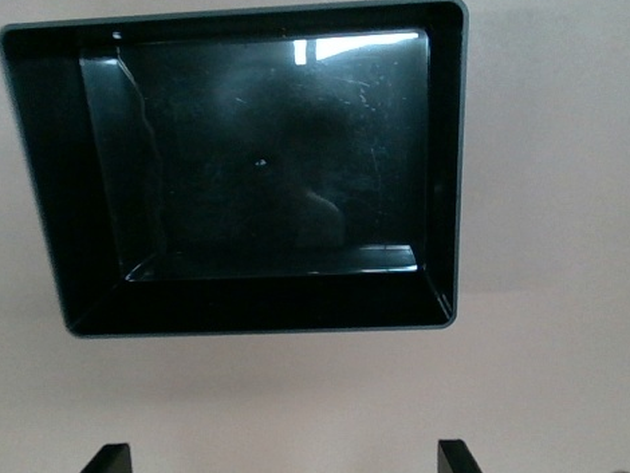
What's the z-distance of the spot at (329, 85) from the camera (centimeters)? A rough figure will do.
Answer:
~45 centimeters.
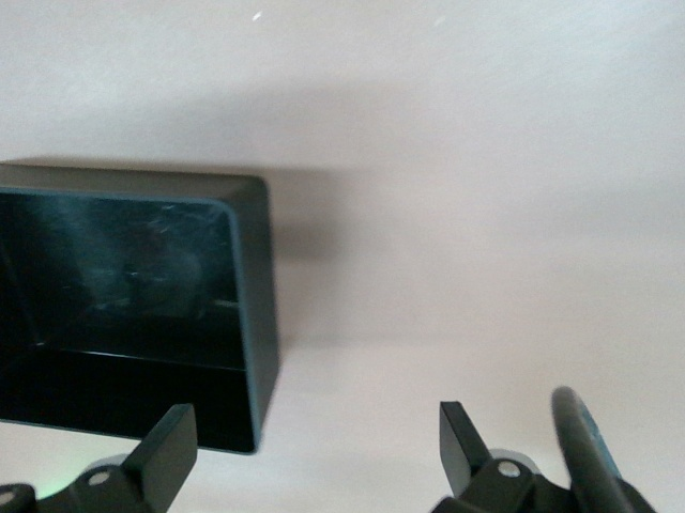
What's the z-distance of the spot at (197, 393) from the camera (centimeters)? A rough figure will do.
Answer:
~42 centimeters.
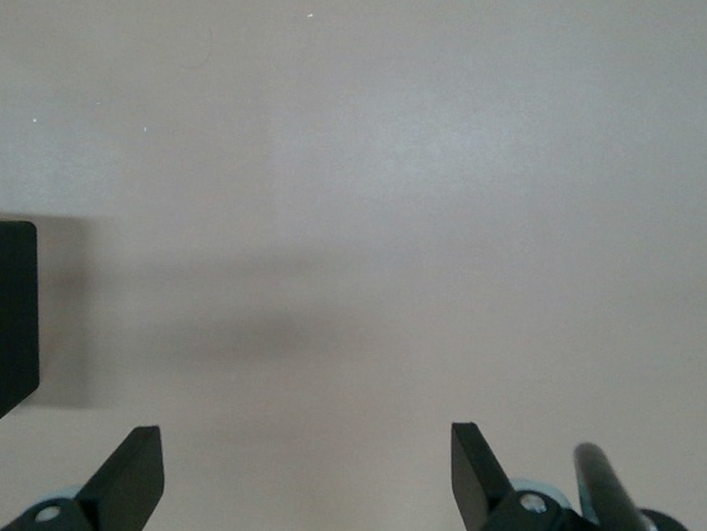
What's the z-distance of the spot at (338, 191) from the camera (centimeters)? A rough figure will do.
Answer:
~60 centimeters.
